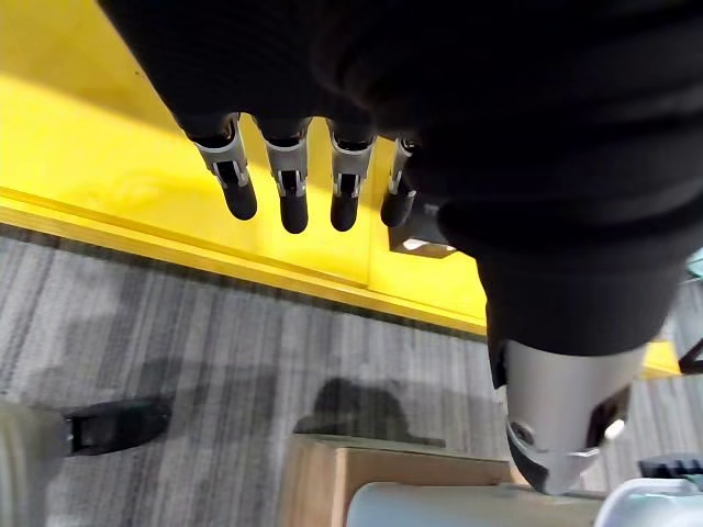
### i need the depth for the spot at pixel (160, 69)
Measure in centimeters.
Around 6.1 centimeters.

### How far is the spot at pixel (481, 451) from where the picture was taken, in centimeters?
68.9 centimeters, roughly.

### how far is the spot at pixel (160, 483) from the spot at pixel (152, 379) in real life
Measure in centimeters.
approx 13.8 centimeters

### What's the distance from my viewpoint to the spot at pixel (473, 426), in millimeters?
Close to 698 millimeters.

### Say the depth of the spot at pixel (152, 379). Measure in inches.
It's roughly 18.9 inches from the lens.

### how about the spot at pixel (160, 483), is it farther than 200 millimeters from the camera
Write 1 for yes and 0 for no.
1

